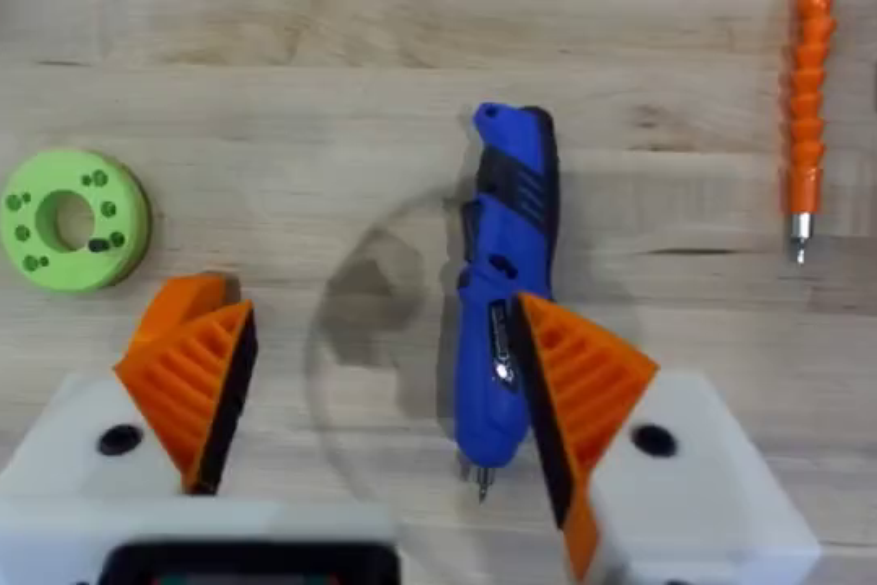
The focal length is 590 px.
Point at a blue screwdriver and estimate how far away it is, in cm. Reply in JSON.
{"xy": [512, 212], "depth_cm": 32.6}
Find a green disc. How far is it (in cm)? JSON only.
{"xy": [64, 173], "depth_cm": 36.2}
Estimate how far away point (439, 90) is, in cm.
36.2
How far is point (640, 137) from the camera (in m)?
0.355
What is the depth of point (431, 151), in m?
0.365
